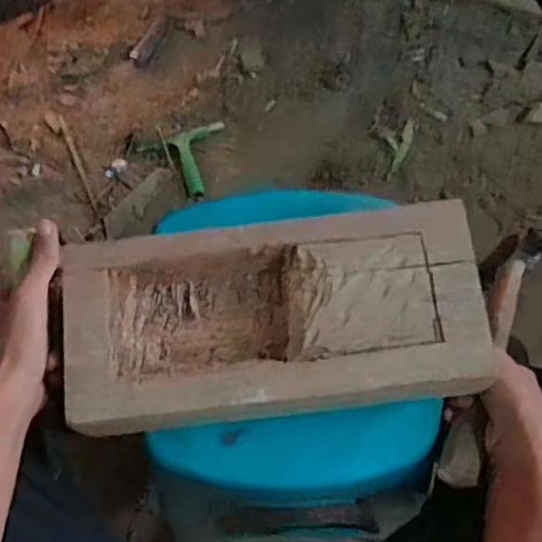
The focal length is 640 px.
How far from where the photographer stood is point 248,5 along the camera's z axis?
1.25m

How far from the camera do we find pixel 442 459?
0.45m

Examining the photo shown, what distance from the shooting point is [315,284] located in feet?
1.48

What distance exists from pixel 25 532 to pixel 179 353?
0.18 metres

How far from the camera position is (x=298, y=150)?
3.671 feet

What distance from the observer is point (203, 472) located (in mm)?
477

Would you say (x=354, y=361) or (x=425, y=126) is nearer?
(x=354, y=361)

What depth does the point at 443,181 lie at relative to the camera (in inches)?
42.69

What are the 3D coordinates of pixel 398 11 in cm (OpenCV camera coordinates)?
(23.1, -46.5, 121.8)

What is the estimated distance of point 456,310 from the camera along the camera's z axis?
1.426 ft

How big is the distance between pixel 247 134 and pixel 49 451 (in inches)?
30.06

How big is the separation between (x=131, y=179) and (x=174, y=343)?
687mm

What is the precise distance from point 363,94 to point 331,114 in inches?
2.71

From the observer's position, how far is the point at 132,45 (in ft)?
3.95

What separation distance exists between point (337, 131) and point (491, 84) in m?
0.28

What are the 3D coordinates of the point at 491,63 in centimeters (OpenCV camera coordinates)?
(38.9, -35.9, 117.4)

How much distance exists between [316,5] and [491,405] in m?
0.99

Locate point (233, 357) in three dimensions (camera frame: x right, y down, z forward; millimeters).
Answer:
(-27, 64, 456)

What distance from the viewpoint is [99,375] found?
1.409ft
